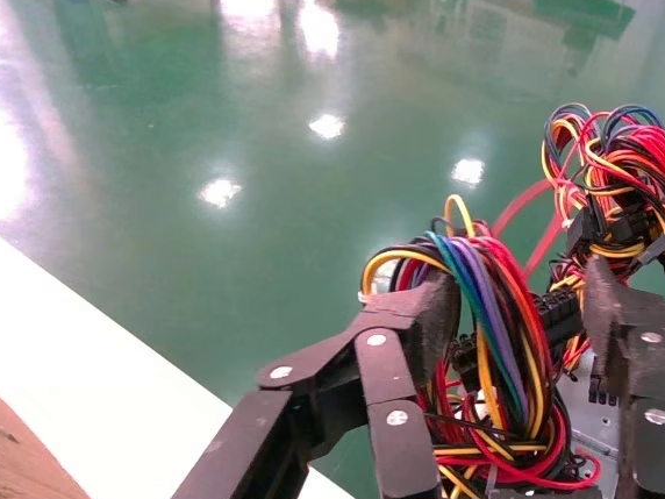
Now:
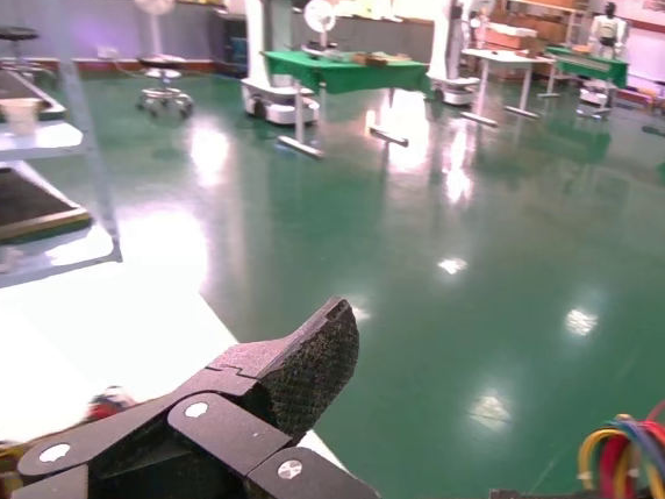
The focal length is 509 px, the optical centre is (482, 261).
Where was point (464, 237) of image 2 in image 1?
[329, 89]
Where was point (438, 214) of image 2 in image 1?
[293, 63]
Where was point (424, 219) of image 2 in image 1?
[276, 70]
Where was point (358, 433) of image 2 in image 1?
[231, 315]
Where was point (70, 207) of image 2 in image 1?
out of view
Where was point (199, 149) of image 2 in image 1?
out of view
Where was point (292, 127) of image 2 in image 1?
out of view
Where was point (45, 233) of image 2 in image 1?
out of view
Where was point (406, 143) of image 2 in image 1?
out of view
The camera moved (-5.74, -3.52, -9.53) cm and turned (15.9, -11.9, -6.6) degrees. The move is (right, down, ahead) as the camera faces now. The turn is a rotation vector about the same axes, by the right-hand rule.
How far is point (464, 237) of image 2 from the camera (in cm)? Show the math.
In image 1: (329, 89)
Lens distortion: small
Without the rotation = (329, 89) rotated by (-15.9, 11.9, 6.6) degrees = (455, 231)
Parallax in x = 455 − 464 = -9 px, too small to triangulate
Depth by eye ≈ 254.6 cm
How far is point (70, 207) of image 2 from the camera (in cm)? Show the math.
In image 1: out of view, so can't triangulate
Depth by eye ≈ 151.7 cm
